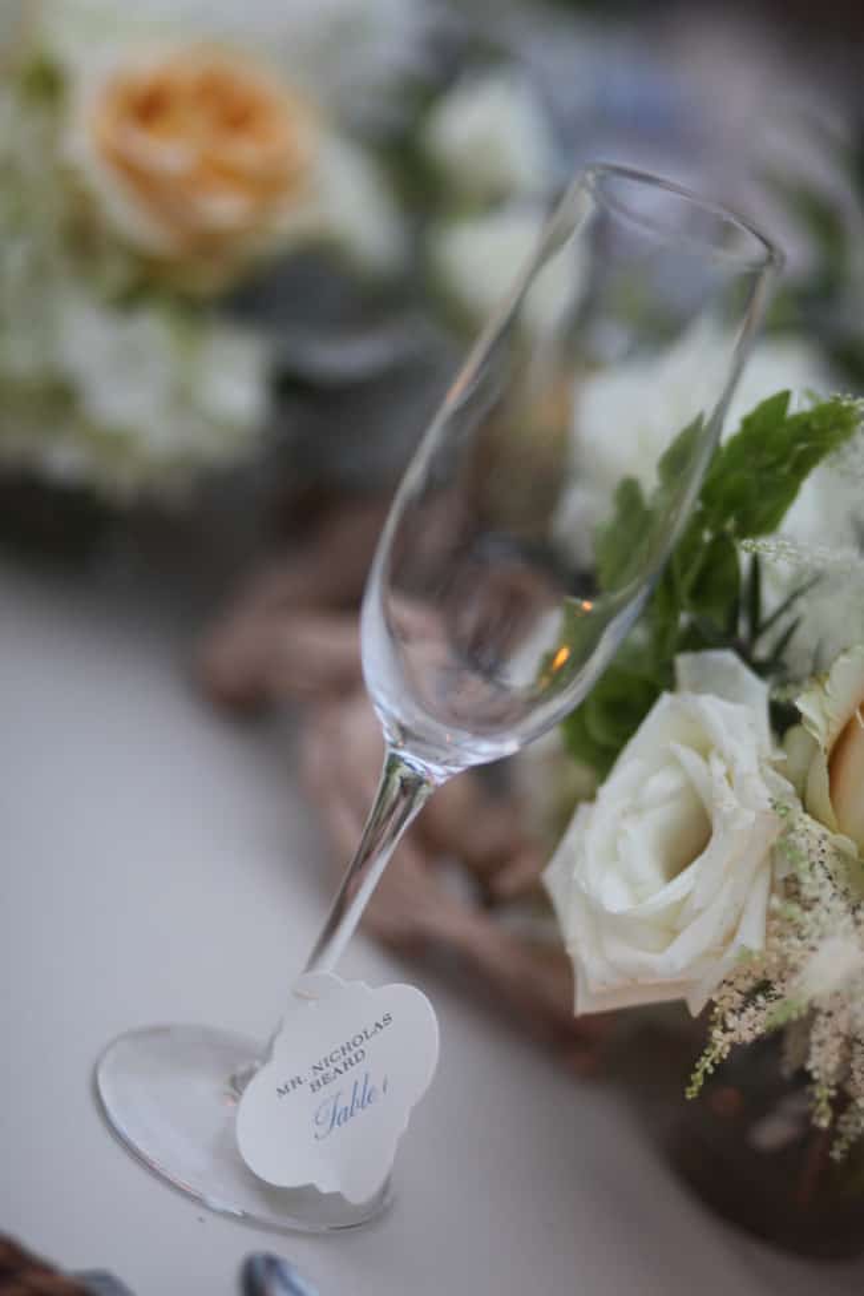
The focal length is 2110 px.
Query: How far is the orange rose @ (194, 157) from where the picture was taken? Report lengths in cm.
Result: 60.5 centimeters
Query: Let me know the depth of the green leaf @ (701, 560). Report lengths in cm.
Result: 42.9 centimeters
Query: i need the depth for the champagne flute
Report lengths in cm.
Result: 45.9 centimeters
